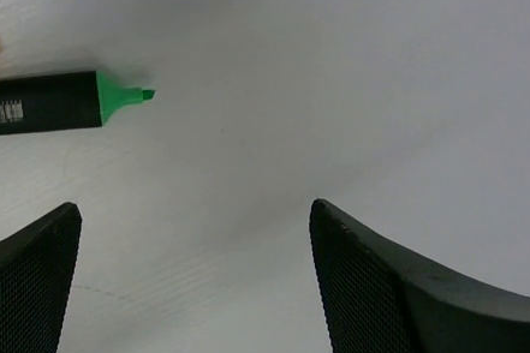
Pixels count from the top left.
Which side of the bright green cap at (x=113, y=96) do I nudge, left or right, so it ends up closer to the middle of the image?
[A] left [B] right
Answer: [A] left
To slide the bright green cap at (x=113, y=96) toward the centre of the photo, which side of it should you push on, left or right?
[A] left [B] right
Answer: [A] left
